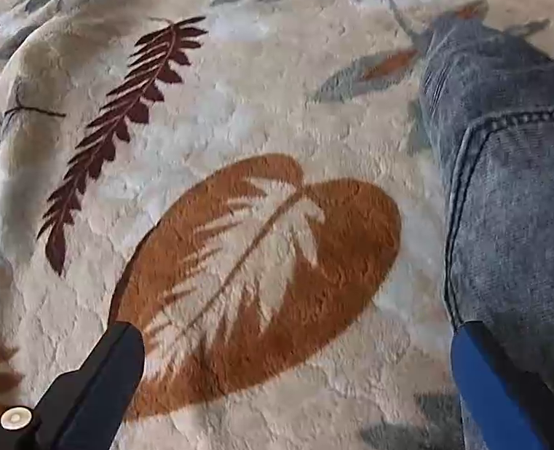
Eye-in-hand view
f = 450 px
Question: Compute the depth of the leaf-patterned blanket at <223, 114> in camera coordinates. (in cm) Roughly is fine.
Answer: Approximately 26 centimetres.

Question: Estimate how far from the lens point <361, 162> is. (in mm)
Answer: Approximately 212 millimetres.

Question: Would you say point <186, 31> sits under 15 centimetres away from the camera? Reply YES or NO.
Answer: NO.

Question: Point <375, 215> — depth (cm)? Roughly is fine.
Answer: Approximately 19 centimetres.

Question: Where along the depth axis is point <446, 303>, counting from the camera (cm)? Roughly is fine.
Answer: Approximately 15 centimetres.

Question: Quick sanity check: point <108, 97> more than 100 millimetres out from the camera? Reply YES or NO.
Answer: YES.

